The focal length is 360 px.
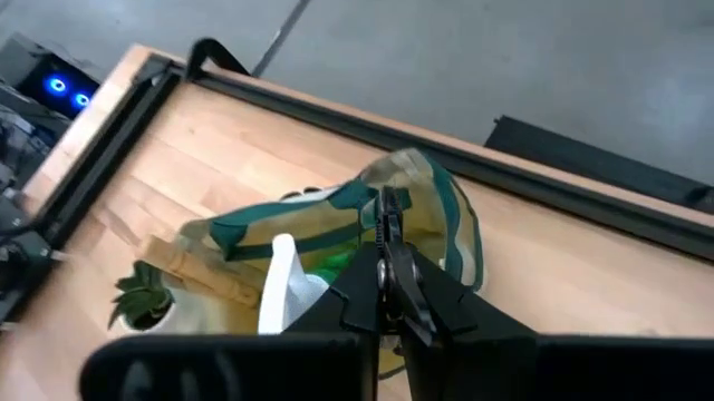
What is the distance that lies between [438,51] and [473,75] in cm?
19.6

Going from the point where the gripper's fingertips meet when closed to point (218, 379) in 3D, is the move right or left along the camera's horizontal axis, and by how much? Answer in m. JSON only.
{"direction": "left", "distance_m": 0.024}

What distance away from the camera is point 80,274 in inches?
18.84

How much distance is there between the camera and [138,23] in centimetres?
246.5

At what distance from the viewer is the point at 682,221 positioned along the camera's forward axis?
254 millimetres

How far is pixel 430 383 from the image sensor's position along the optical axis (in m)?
0.071

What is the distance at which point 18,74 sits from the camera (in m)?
1.621

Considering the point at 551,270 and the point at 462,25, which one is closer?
the point at 551,270

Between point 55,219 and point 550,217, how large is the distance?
642 mm

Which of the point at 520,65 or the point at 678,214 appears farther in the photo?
the point at 520,65

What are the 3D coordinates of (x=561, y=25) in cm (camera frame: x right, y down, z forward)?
(76.7, -64.8, 133.0)

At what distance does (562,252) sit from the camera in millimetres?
288

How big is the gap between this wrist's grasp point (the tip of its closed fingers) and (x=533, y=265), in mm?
229

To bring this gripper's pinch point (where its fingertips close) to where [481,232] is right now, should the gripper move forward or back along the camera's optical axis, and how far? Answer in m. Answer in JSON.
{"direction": "forward", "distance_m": 0.207}

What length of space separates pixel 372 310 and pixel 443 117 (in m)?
1.362

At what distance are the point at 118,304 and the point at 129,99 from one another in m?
0.376

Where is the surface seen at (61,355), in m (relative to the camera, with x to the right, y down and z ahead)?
(-0.358, 0.191, 0.436)

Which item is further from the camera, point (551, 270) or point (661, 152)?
point (661, 152)

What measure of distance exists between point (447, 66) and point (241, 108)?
3.772ft

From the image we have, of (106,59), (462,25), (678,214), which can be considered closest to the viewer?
(678,214)

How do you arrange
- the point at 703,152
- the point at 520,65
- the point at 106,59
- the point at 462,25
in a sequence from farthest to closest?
1. the point at 106,59
2. the point at 462,25
3. the point at 520,65
4. the point at 703,152

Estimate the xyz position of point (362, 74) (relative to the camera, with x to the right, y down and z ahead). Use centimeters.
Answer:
(2.9, -54.4, 156.6)

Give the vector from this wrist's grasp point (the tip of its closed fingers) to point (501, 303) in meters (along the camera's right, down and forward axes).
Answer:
(0.107, 0.066, 0.180)

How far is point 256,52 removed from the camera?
6.191 ft

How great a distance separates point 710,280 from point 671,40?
1.355 meters

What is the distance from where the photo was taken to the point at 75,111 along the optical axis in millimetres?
1770

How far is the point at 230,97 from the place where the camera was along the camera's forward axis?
0.503m
